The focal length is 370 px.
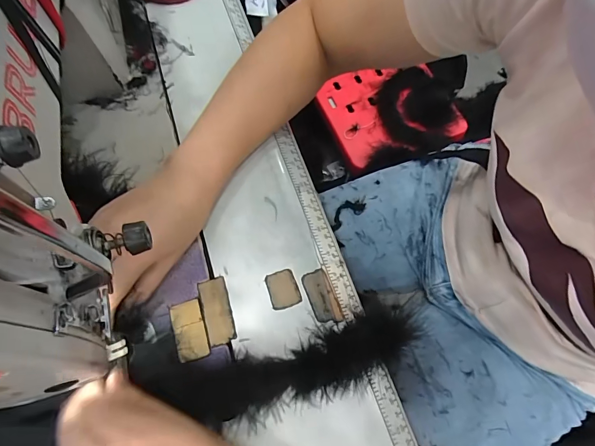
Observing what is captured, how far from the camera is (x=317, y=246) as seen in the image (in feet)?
1.107

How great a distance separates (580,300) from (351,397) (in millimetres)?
172

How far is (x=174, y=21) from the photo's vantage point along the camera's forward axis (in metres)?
0.435

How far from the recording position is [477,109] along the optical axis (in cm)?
127.6

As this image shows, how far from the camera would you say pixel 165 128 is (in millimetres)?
379

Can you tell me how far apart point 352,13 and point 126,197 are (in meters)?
0.253

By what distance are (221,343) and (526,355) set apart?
32.8 cm

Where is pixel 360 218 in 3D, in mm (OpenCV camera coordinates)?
(86, -6, 501)

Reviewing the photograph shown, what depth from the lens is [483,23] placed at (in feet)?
0.781

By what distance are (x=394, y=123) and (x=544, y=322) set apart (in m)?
0.503

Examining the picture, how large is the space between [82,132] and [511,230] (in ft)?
1.318

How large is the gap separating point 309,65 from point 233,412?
30.3 centimetres

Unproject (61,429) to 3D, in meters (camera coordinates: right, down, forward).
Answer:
(-0.148, 0.129, 0.230)

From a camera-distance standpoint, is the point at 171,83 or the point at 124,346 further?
the point at 171,83

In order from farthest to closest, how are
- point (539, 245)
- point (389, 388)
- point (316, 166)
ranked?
point (316, 166), point (389, 388), point (539, 245)

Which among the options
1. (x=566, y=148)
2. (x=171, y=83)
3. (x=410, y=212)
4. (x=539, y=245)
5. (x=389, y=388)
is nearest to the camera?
(x=566, y=148)

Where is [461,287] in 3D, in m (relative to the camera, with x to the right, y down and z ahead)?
(0.189, 0.074, 0.425)

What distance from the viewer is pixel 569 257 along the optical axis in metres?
0.246

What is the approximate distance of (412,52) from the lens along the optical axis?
324mm

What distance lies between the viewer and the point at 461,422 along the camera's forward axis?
36.3 centimetres

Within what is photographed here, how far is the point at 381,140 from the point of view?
0.725 m

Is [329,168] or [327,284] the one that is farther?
[329,168]

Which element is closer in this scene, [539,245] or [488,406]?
[539,245]
